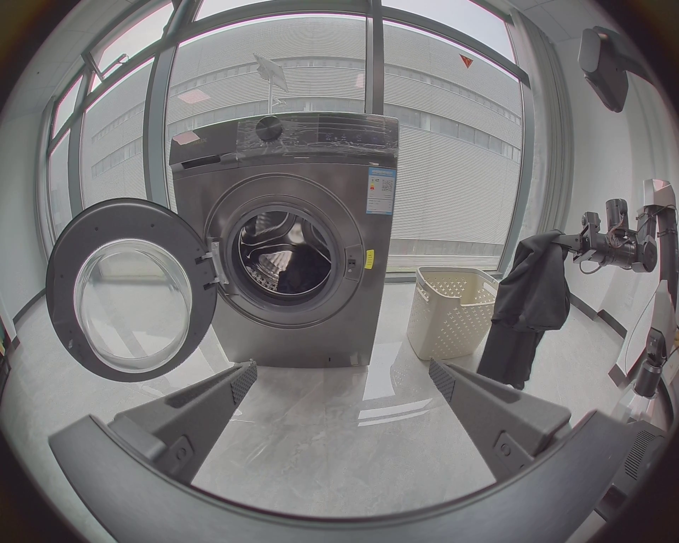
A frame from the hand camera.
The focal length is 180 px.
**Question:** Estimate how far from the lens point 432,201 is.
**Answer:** Maybe 120.5 centimetres.

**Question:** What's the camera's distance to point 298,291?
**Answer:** Maybe 64.1 centimetres.

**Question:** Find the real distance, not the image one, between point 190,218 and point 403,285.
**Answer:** roughly 131.9 centimetres

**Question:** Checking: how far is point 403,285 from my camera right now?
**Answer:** Around 134.4 centimetres.

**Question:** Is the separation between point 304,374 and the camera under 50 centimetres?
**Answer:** no

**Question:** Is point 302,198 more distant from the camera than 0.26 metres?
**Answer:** yes

